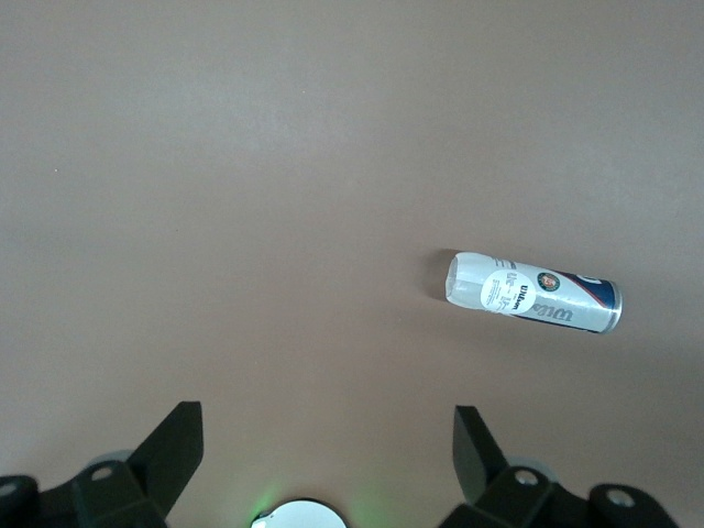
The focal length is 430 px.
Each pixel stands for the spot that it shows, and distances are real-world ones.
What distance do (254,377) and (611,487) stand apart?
2.045ft

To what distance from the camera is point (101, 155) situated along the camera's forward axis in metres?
0.61

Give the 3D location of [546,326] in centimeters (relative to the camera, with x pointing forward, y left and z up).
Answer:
(62.6, -28.1, -8.5)

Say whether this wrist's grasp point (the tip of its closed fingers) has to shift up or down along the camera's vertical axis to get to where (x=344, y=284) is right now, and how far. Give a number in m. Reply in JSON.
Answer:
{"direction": "up", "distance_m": 0.039}

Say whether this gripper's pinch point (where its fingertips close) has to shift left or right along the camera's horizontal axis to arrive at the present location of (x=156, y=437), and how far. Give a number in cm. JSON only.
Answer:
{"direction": "left", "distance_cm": 4.7}

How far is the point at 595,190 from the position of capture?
22.90 inches

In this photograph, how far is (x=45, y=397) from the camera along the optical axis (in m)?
0.70

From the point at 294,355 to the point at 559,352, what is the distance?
400 millimetres

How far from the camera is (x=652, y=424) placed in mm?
646

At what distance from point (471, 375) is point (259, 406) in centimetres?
33.8

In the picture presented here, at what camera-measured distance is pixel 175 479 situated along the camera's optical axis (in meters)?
0.13

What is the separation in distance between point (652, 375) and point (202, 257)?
69.4 cm

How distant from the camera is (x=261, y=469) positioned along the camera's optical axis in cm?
70.6

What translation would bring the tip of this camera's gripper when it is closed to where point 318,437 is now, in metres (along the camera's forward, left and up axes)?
(0.522, 0.049, -0.210)

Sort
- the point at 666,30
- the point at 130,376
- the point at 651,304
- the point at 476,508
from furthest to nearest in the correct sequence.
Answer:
the point at 130,376 → the point at 651,304 → the point at 666,30 → the point at 476,508

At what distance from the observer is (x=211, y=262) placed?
0.64 meters

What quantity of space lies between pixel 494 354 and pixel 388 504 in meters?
0.31

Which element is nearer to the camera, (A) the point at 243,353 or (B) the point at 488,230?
(B) the point at 488,230

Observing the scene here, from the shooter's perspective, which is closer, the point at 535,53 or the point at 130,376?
the point at 535,53

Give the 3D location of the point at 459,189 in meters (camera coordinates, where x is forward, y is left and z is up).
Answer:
(0.593, -0.144, 0.110)

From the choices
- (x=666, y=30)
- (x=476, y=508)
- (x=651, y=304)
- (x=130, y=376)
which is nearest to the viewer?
(x=476, y=508)

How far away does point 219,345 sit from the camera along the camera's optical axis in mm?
664

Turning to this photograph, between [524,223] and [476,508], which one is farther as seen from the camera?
[524,223]

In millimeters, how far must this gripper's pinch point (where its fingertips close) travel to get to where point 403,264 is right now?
467

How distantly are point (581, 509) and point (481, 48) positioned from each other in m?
0.58

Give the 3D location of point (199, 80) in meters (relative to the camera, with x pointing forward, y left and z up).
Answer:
(0.584, 0.215, 0.259)

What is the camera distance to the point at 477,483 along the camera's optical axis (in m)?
0.12
